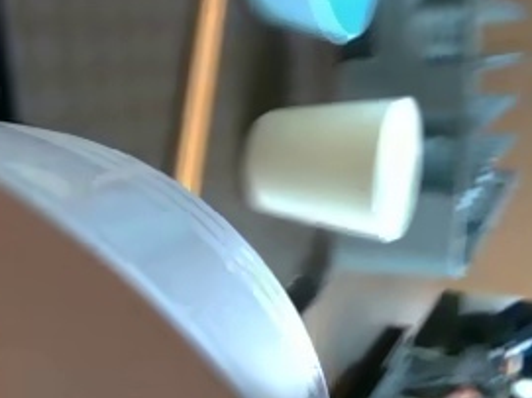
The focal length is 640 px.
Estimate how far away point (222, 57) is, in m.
0.326
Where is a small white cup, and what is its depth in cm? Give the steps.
Pixel: (330, 167)
Edge pixels: (332, 104), (332, 228)
Size in the image = 228 - 104 = 124 px
True size: about 6.6 cm
Distance = focal length * true size / size in the image = 640 * 6.6 / 124 = 34.1 cm
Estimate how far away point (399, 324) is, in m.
0.759
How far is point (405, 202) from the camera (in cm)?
36.4
